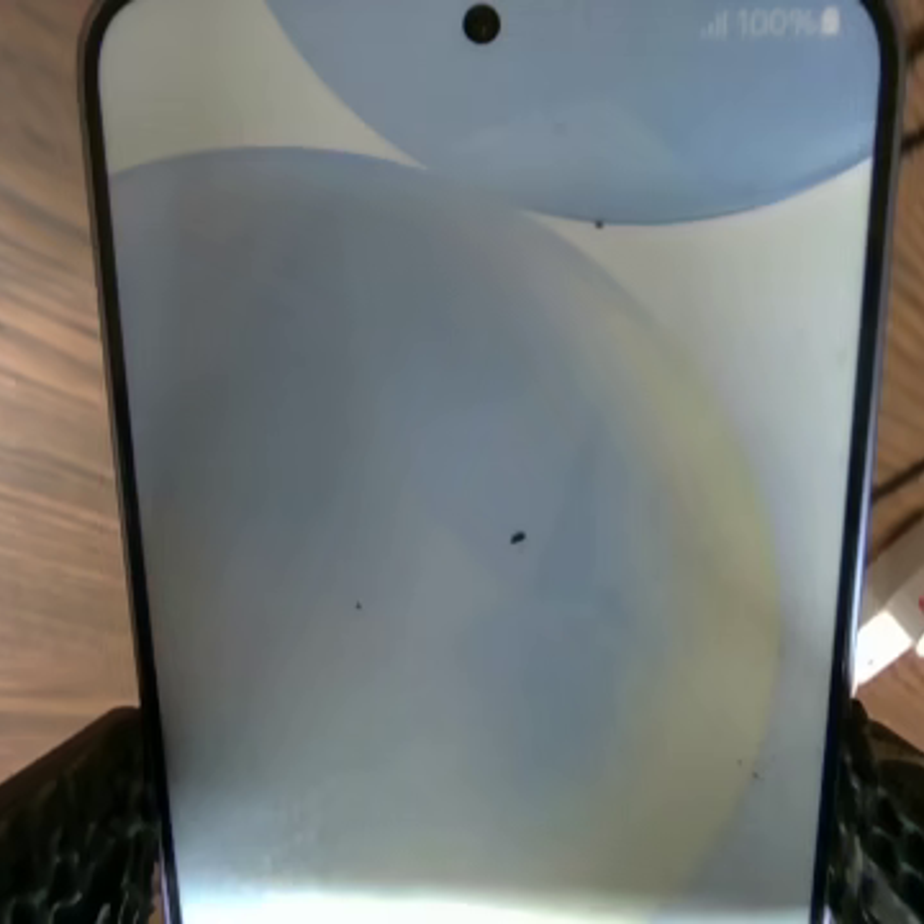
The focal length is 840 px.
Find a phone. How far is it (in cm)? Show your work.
Position in the image: (494, 227)
Edges: (116, 460), (868, 460)
Apparent span = 868 − 116 = 752 px
True span ≈ 7.4 cm
Depth = focal length × true span ÷ apparent span = 840 × 7.4 ÷ 752 = 8.3 cm
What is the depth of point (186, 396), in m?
0.081
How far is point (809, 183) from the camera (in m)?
0.074
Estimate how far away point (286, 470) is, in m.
0.083
